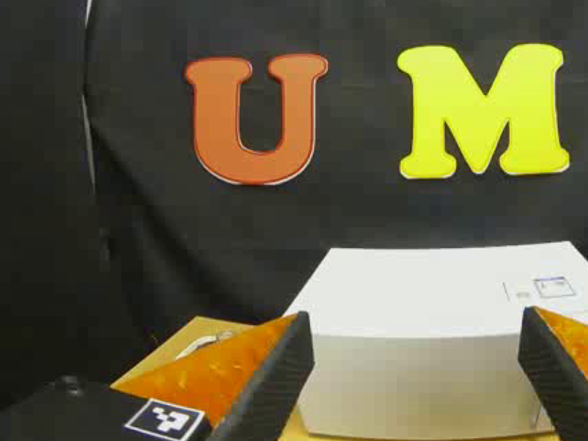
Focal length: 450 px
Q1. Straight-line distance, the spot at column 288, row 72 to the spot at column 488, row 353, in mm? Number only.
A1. 686

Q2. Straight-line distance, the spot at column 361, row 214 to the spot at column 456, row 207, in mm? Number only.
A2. 189

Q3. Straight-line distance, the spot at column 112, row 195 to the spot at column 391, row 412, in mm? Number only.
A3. 771

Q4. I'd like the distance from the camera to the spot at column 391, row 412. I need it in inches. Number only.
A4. 19.1

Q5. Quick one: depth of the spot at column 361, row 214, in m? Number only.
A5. 0.866

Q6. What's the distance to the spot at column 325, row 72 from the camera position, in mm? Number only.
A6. 821

